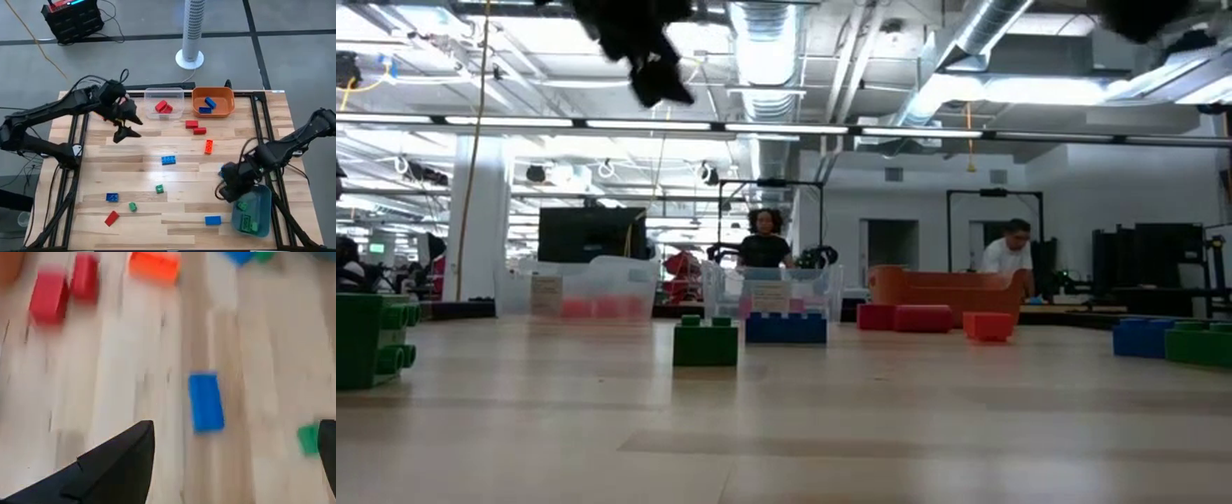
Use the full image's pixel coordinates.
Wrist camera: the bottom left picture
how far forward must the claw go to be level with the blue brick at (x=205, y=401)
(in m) 0.229 m
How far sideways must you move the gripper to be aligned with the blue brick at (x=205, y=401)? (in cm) left by 1.2 cm
